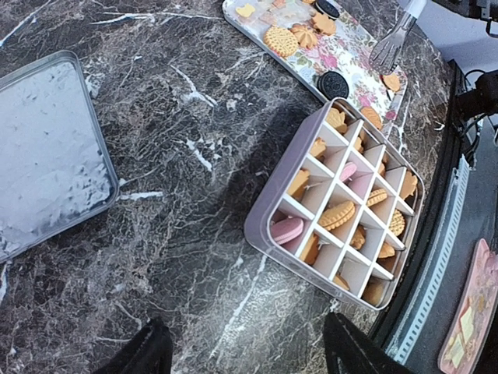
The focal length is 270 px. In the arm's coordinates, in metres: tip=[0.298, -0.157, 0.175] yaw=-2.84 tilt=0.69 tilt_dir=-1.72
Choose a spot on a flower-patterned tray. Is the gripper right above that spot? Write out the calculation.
Flower-patterned tray: at (343, 52)
Where the gripper would land: (189, 276)
Error right in the picture ≈ 0.222 m
Error up in the picture ≈ 0.311 m
Picture right, in the arm's axes = (cos(yaw), sin(yaw)) = (cos(-2.84), sin(-2.84)) = (-0.955, -0.297)
Picture up, in the arm's axes = (-sin(yaw), cos(yaw)) = (0.297, -0.955)
Move = error right · picture right + error up · picture up = 0.222 · (-0.955, -0.297) + 0.311 · (0.297, -0.955) = (-0.120, -0.363) m
New position = tip + move = (0.298, -0.157) + (-0.120, -0.363) = (0.178, -0.520) m
Length of the move = √((-0.120)² + (-0.363)²) = 0.382 m
Lined up (within 0.02 m)? 0.382 ≥ 0.02, so no
